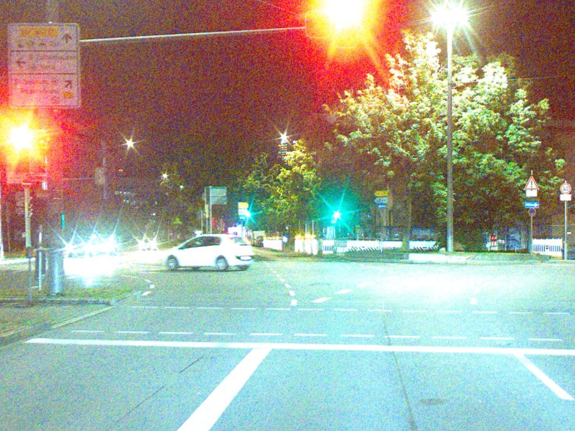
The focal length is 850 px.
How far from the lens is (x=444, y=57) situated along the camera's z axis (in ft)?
177

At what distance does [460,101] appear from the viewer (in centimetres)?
4957

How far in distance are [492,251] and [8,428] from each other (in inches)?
1895

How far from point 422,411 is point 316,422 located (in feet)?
3.21

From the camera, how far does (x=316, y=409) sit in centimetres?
751

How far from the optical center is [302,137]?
7296 cm

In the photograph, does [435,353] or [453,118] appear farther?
[453,118]

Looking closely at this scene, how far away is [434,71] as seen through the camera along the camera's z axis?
157ft

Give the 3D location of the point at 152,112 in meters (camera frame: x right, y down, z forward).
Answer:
(-3.01, -2.20, 19.69)

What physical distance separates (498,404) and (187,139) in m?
60.0

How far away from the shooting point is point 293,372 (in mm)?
9401

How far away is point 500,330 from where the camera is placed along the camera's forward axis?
43.7ft

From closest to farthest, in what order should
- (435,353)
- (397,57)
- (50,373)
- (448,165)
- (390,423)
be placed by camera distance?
(390,423) → (50,373) → (435,353) → (448,165) → (397,57)

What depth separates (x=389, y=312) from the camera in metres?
16.7

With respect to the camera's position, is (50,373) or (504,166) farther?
(504,166)

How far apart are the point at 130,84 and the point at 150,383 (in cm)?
1176

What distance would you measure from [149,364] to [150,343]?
191cm

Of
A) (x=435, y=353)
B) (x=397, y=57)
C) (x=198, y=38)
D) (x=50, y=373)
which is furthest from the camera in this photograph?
(x=397, y=57)

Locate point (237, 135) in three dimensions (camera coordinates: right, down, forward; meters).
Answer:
(-3.79, -5.86, 66.44)

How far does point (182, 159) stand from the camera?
2674 inches

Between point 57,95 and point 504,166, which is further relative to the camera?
point 504,166

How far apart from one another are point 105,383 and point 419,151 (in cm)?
3737

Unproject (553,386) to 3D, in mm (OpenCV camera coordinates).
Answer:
(2673, 1644, 8340)
